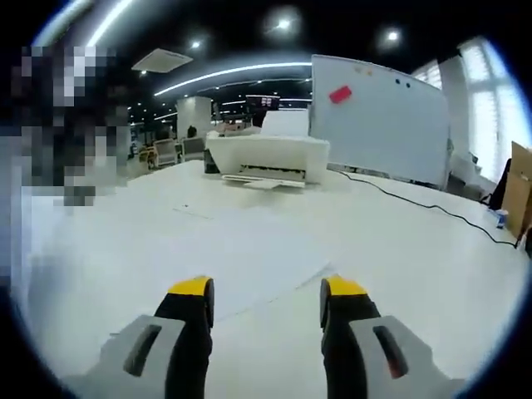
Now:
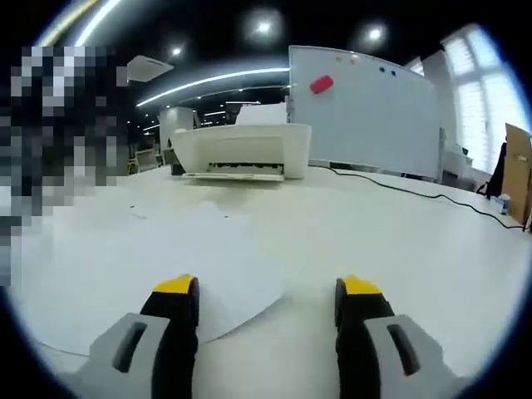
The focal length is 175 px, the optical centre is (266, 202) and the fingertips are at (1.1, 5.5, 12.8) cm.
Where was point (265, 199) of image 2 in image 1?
[289, 202]
